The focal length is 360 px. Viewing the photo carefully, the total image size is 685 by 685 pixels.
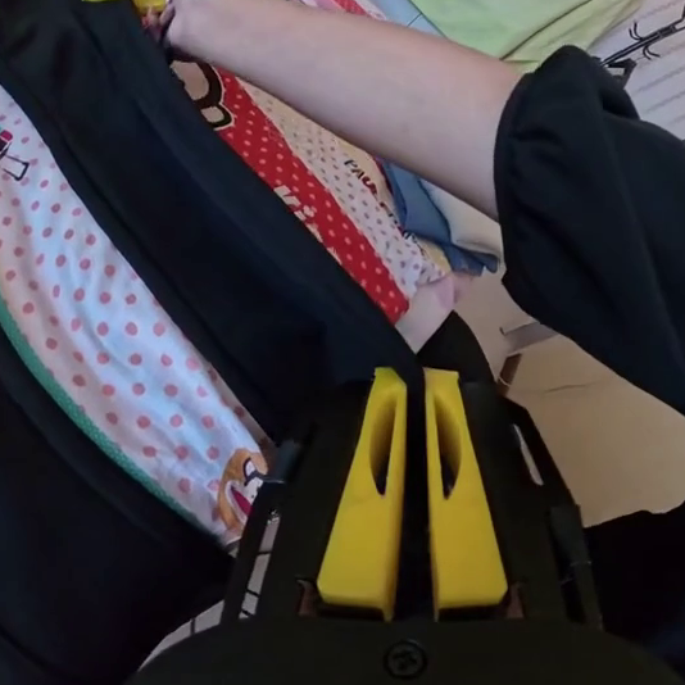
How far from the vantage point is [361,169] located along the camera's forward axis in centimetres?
43.1

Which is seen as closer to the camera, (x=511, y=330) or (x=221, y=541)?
(x=221, y=541)

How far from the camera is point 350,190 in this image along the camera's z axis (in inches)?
15.70

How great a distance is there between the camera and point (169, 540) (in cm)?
16.6

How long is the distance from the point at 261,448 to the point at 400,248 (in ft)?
0.907

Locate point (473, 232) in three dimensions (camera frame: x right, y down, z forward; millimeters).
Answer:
(171, -151, 454)

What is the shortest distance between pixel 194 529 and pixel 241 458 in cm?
4.9

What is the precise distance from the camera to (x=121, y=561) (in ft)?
0.483

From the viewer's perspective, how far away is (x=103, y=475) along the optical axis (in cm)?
15.7

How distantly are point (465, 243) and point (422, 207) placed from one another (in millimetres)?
74

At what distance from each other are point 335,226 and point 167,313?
0.661 ft

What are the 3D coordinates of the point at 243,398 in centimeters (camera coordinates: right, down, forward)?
(-6.1, 3.2, 21.5)

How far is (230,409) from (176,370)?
0.127 ft

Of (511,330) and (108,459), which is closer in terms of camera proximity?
(108,459)

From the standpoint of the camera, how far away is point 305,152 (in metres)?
0.387

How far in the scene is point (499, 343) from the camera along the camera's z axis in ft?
5.562

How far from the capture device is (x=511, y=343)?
1.763 m

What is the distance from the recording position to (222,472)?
0.651 ft

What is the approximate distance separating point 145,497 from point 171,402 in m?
0.053

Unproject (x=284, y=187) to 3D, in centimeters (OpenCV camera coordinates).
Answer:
(-6.1, -15.0, 34.2)
